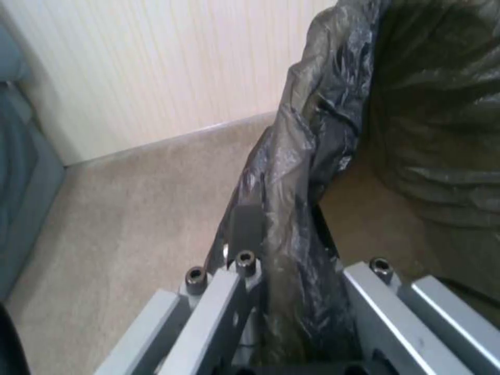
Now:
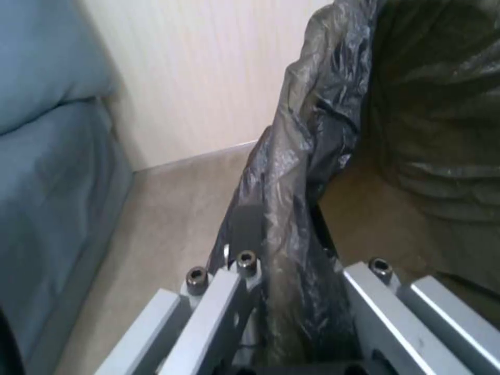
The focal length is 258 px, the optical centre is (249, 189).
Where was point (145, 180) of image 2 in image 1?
[77, 175]
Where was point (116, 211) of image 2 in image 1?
[42, 210]
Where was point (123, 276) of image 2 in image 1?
[47, 284]
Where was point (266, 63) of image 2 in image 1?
[204, 48]
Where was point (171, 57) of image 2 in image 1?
[97, 39]
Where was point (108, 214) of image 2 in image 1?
[29, 216]
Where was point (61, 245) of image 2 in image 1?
out of view
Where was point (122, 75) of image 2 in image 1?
[39, 58]
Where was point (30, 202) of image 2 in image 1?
out of view
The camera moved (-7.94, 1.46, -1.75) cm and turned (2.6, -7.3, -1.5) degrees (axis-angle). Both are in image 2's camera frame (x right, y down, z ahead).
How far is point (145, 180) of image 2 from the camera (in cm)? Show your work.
Match in image 1: (77, 175)
Lens distortion: small
With the camera's turn undone = (77, 175) rotated by (-2.6, 7.3, 1.5) degrees = (121, 184)
Parallax in x = 121 - 145 = -24 px
Pixels from centre = 121 - 249 = -128 px
Depth = (focal length * move right - pixels from centre * move ahead) / parallax = (258 * (-7.94) - (-128) * (-1.75)) / (-24) = (-2048.52 - 224) / (-24) = -2272.52 / (-24) = 94.7 cm
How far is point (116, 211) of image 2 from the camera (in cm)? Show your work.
Match in image 1: (42, 210)
Lens distortion: small, but non-square pixels can throw off triangulation
Estimated depth: about 84.5 cm
